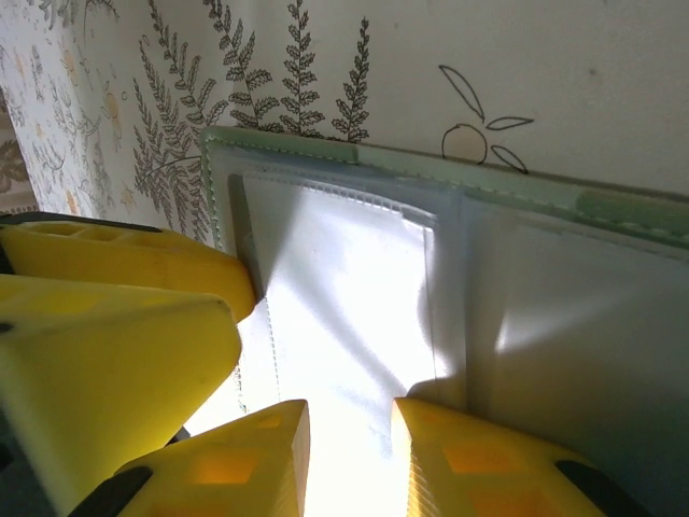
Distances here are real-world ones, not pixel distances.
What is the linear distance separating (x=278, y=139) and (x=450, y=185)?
51 mm

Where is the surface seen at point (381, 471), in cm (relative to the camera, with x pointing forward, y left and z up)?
(11.2, -0.9, -5.7)

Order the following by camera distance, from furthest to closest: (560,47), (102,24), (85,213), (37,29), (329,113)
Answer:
(85,213) → (37,29) → (102,24) → (329,113) → (560,47)

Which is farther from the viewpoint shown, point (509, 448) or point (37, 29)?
point (37, 29)

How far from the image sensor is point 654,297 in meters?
0.06

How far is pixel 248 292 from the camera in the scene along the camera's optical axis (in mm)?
121

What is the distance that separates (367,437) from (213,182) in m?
0.09

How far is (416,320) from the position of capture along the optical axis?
86mm

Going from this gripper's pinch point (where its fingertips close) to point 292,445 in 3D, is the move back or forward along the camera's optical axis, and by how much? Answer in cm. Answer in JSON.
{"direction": "back", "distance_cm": 2.4}

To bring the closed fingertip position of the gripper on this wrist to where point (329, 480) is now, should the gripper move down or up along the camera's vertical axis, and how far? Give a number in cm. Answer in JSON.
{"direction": "down", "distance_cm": 3.7}

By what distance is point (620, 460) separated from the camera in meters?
0.07

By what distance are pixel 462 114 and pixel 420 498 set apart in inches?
2.43

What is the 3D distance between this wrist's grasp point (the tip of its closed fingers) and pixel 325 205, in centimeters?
4.8

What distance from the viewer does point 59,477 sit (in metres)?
0.06

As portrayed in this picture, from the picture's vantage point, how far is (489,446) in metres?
0.07

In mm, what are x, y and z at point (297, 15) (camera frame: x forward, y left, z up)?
(89, 11, 52)

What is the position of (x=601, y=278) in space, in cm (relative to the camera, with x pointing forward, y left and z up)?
(5.9, -3.6, -0.3)

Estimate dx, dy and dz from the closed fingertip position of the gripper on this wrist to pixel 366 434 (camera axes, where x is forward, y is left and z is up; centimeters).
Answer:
(1.8, -0.4, -1.1)

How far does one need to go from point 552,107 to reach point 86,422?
84 millimetres

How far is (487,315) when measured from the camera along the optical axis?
74 mm

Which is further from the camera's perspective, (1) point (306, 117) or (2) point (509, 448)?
(1) point (306, 117)

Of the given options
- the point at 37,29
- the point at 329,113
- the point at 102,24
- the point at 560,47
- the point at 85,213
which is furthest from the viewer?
the point at 85,213

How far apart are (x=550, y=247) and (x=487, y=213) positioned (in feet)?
0.04

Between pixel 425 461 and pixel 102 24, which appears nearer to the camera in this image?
pixel 425 461

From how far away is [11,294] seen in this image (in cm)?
7.3

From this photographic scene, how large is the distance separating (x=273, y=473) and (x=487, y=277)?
4.6cm

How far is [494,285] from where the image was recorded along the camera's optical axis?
7.2cm
